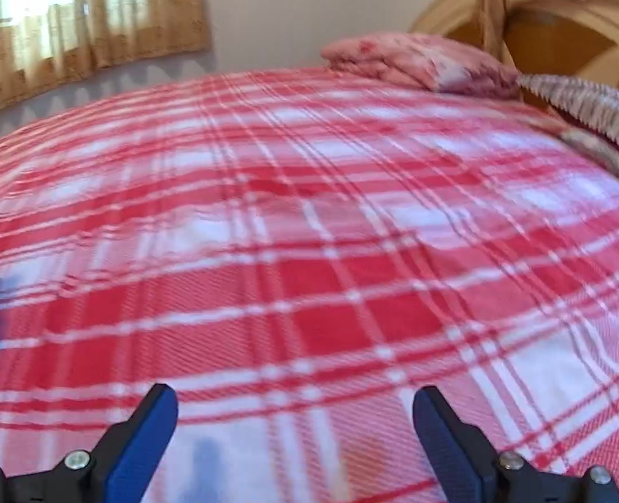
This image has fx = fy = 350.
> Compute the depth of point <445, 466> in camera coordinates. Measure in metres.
Somewhere near 0.077 m.
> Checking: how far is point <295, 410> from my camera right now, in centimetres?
Approximately 13.4 cm.
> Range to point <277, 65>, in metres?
Approximately 2.017 m.
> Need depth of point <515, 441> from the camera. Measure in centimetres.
It's roughly 11.4 cm from the lens.
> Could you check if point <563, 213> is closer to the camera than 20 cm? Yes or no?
no
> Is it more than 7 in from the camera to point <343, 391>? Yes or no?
no
